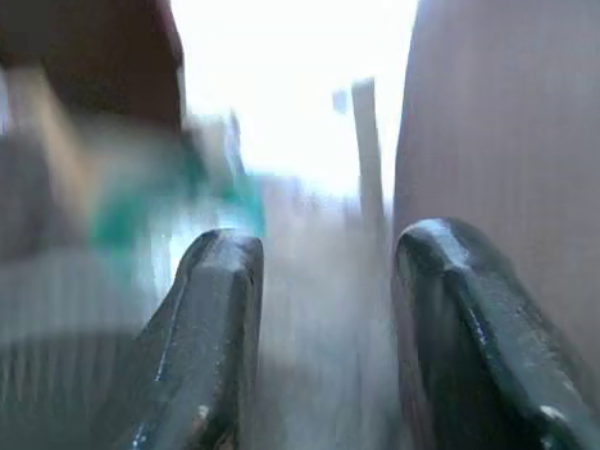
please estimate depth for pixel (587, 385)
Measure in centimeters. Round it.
about 6 cm

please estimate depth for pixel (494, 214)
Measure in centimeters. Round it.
about 27 cm

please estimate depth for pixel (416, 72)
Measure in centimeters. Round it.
about 41 cm

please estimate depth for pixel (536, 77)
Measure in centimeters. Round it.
about 33 cm

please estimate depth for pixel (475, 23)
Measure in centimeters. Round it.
about 41 cm

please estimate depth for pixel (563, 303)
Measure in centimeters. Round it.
about 23 cm

